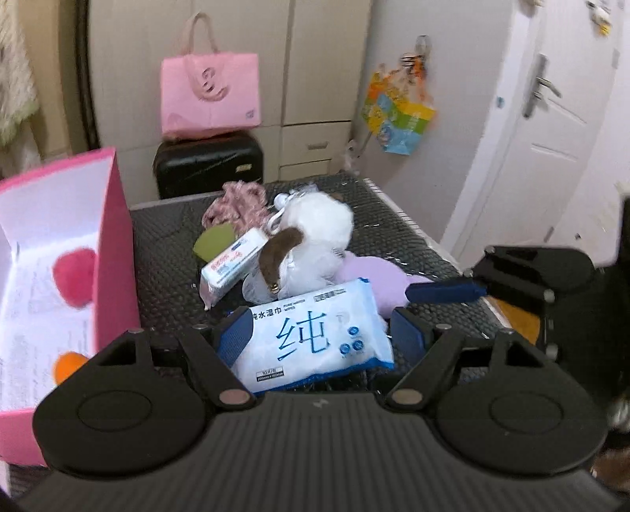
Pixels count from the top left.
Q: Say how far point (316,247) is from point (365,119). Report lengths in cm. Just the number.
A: 90.0
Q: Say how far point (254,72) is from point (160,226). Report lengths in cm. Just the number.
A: 70.3
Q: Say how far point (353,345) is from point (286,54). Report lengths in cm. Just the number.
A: 105.0
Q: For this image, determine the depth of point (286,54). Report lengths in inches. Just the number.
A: 35.7
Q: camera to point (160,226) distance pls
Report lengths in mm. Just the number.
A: 339
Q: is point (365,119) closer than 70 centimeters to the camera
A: no
